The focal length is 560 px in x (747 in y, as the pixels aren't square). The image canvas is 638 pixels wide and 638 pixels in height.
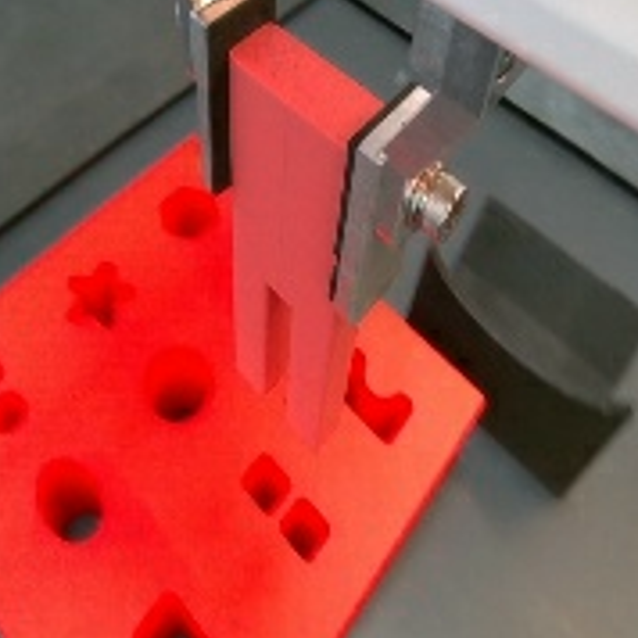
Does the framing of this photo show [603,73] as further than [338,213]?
No

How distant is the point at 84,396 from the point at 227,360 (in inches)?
2.99

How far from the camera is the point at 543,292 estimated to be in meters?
0.40

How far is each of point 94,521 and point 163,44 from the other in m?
0.31

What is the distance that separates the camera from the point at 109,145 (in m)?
0.43

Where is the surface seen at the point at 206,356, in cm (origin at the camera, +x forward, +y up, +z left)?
(29.9, -1.5, 6.1)

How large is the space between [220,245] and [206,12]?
0.719 ft

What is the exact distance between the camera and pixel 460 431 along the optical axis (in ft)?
0.98

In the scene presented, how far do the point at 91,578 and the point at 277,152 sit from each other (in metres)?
0.18

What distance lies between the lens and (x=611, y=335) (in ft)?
1.24

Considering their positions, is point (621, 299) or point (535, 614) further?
point (621, 299)

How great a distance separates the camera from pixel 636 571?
0.33 meters

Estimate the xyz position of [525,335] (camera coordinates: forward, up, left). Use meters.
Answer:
(0.395, -0.008, -0.138)

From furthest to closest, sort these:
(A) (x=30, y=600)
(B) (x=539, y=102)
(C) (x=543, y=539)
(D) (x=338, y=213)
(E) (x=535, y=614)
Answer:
1. (B) (x=539, y=102)
2. (C) (x=543, y=539)
3. (E) (x=535, y=614)
4. (A) (x=30, y=600)
5. (D) (x=338, y=213)

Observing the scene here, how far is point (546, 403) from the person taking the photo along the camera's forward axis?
31.8 cm

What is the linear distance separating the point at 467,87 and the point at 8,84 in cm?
38.4

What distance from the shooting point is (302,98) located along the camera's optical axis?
0.397 feet

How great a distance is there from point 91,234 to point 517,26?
305mm

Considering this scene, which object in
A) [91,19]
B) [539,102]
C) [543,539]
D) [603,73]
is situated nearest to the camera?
[603,73]

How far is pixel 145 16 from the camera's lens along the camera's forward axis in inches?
17.56

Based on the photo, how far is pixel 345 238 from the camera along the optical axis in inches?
4.83

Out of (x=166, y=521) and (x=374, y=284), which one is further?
(x=166, y=521)

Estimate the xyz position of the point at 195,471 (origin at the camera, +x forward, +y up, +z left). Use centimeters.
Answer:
(26.7, -5.6, 6.0)
